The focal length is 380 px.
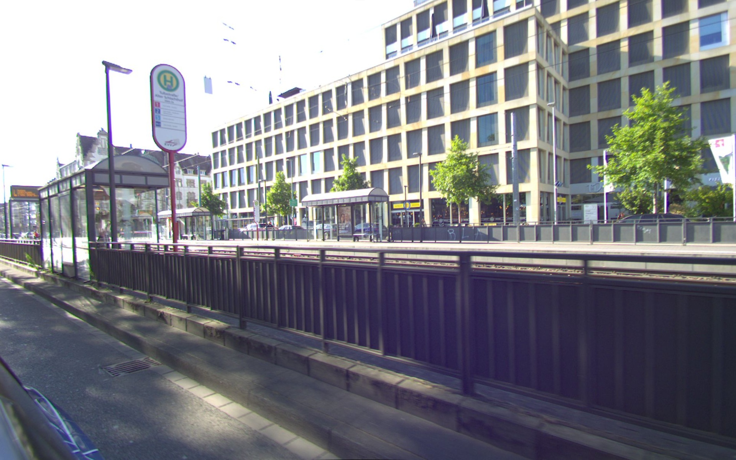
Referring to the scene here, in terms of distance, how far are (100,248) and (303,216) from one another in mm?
45723

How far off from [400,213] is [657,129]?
25104mm

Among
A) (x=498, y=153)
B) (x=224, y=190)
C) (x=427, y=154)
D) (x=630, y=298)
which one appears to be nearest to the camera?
(x=630, y=298)

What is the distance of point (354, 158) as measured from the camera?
157 ft

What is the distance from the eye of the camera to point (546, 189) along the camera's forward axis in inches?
1385

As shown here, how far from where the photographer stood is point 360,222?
76.0 ft

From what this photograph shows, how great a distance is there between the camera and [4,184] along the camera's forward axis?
1933 cm

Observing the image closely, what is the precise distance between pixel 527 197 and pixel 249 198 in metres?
44.9

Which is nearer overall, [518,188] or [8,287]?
[8,287]

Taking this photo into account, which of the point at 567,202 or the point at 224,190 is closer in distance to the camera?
the point at 567,202

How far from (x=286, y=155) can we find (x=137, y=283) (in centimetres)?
5143

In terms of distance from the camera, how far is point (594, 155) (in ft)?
131

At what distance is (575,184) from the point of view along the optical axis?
41233mm

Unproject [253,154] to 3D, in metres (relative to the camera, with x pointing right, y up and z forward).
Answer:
(-17.65, 11.69, 62.21)

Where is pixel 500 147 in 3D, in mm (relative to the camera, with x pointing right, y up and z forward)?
(12792, 7354, 35482)

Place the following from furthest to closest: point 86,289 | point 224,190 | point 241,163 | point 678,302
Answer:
point 224,190 > point 241,163 > point 86,289 > point 678,302

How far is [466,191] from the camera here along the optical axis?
29964mm

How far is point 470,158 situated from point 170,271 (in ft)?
92.4

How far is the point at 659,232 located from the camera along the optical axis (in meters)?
13.8

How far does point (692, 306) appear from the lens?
14.0 ft

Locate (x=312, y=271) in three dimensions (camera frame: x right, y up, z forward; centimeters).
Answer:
(-114, -95, 878)

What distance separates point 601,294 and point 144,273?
22.8 ft

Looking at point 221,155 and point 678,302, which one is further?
point 221,155
